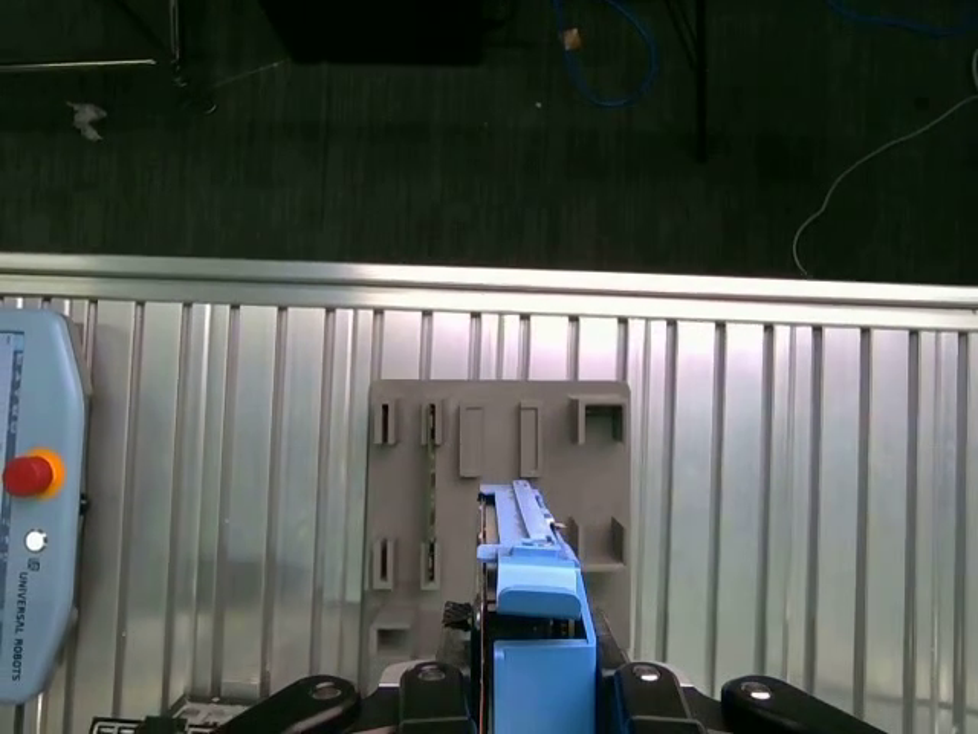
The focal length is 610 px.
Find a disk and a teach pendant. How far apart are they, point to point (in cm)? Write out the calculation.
Disk: at (526, 558), depth ~ 13.9 cm
Teach pendant: at (29, 520), depth ~ 44.5 cm
Gap in the image plane ~ 35.7 cm
Depth gap = 44.5 - 13.9 = 30.6 cm
Total distance = sqrt(gap in the image plane**2 + depth gap**2) = sqrt(35.7**2 + 30.6**2) = 47.0 cm
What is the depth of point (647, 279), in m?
0.490
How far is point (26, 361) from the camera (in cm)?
45.0
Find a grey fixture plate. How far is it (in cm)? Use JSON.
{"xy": [407, 461], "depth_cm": 47.9}
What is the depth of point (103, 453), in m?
0.490
